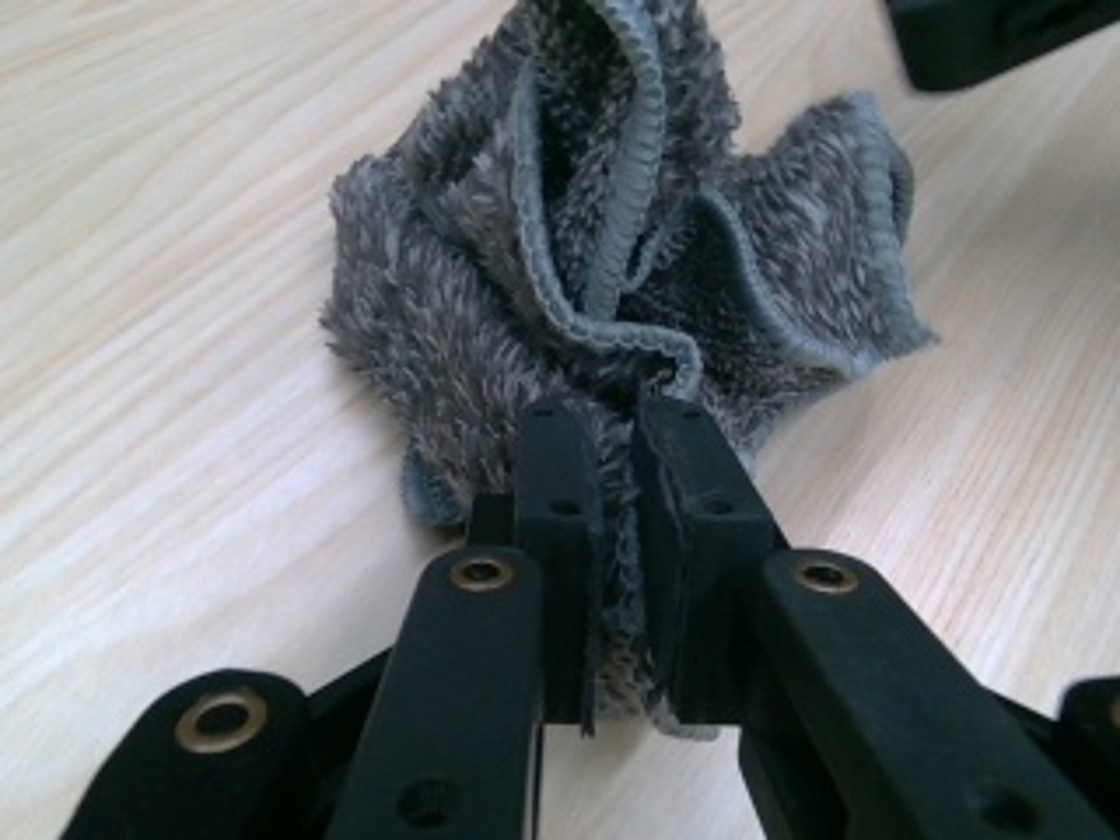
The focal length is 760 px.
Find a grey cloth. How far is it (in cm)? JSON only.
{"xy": [600, 260], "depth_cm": 11.2}
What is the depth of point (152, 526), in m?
0.14
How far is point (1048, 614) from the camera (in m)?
0.16
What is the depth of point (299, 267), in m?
0.18
